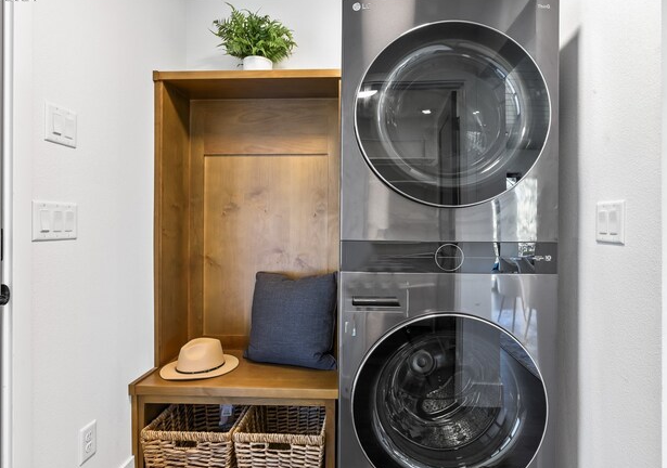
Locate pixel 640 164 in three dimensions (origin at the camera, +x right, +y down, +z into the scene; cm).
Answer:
(76, -17, 106)

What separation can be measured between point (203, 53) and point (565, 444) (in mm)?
2313

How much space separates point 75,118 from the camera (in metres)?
1.31

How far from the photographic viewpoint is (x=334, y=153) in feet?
7.04

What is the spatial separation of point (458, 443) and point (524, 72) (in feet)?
4.02

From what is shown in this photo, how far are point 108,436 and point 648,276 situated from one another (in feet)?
5.66

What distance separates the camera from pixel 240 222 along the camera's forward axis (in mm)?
2186

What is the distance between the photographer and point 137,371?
171 centimetres

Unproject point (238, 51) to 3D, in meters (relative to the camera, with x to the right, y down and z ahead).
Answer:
(-0.43, -0.82, 1.92)

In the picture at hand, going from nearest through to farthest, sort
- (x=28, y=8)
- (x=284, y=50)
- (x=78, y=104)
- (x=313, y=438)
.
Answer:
(x=28, y=8) < (x=78, y=104) < (x=313, y=438) < (x=284, y=50)

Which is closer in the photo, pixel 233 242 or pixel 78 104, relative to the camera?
pixel 78 104

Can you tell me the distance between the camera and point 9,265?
1.07 meters

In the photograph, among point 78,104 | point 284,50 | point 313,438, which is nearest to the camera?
point 78,104

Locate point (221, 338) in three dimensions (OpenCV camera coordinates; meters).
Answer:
(-0.57, 0.54, 2.20)

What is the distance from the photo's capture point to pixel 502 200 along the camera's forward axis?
1.38 meters

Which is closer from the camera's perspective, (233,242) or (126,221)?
(126,221)

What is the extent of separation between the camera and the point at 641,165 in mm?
1058

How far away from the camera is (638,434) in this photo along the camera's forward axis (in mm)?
1074

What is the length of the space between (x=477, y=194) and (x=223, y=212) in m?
1.31

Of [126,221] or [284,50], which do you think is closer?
[126,221]

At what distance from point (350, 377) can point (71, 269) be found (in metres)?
0.94

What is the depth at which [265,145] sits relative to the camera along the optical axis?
2158 millimetres

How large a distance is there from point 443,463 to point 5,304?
1342mm
